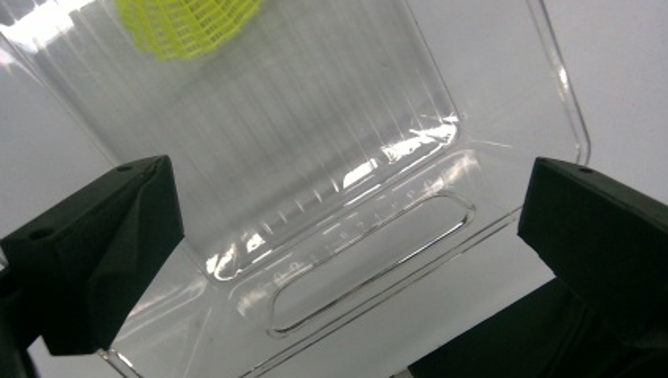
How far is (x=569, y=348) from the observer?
0.879 feet

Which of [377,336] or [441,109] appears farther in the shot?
[377,336]

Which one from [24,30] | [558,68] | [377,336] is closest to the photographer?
[24,30]

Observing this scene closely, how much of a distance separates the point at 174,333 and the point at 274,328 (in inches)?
2.15

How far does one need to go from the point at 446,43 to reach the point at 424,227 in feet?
0.315

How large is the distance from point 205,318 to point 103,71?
0.132m

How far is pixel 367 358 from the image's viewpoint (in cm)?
21.2

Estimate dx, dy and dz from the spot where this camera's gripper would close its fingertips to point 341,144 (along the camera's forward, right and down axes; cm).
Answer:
(6.3, -0.1, -1.8)

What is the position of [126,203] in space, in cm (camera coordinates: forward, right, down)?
(6.8, -4.1, 0.3)

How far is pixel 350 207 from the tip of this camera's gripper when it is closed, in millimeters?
75

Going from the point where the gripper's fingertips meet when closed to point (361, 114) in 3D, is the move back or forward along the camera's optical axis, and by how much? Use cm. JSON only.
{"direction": "forward", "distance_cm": 6.0}

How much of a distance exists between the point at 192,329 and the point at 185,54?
0.466 ft

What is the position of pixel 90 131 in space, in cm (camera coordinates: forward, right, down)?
(15.2, -10.9, -2.6)

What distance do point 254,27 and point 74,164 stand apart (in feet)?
0.337

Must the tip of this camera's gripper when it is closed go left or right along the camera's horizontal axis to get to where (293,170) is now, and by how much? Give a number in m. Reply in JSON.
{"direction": "left", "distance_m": 0.025}

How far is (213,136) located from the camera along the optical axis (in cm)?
16.0

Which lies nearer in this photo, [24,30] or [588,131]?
[24,30]

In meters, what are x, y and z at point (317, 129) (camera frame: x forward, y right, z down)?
(0.167, -0.008, -0.029)

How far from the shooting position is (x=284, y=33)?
0.153 meters

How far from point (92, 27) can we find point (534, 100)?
0.212 metres

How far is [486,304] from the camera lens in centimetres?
21.4

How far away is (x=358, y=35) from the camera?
158mm

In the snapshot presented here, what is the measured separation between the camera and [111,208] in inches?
2.49

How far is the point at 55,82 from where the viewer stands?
0.475 feet

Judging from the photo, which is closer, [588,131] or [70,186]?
[70,186]

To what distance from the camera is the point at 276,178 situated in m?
0.171

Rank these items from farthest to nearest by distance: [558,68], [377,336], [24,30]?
[377,336] > [558,68] > [24,30]
